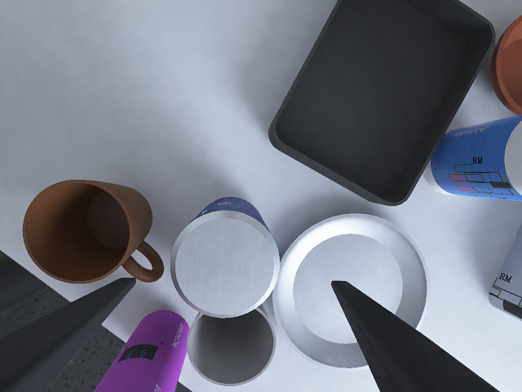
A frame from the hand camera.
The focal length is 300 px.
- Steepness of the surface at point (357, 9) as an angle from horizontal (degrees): 0
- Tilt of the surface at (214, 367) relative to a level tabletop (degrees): 84
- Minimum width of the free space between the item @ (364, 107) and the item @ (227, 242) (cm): 5.9
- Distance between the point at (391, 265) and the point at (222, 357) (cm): 18.9
